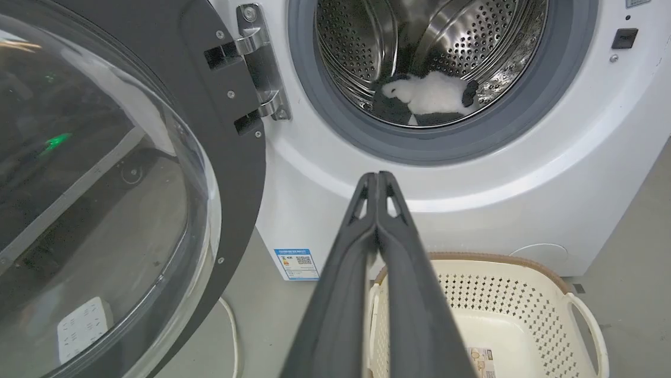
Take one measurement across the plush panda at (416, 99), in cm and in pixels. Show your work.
Actual span ≈ 20.1 cm
Edges: (373, 103), (475, 94)
Apparent span = √((475 − 373)² + (103 − 94)²) = 102 px
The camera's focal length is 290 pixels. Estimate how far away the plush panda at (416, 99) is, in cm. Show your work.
Distance from the camera = focal length × actual span ÷ apparent span = 290 × 20.1 ÷ 102 = 57.1 cm
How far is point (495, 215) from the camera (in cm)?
45.6
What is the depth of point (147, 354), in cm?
21.7
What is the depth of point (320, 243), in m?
0.525
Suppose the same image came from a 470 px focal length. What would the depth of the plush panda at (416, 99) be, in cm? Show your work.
Distance from the camera = focal length × actual span ÷ apparent span = 470 × 20.1 ÷ 102 = 92.6 cm
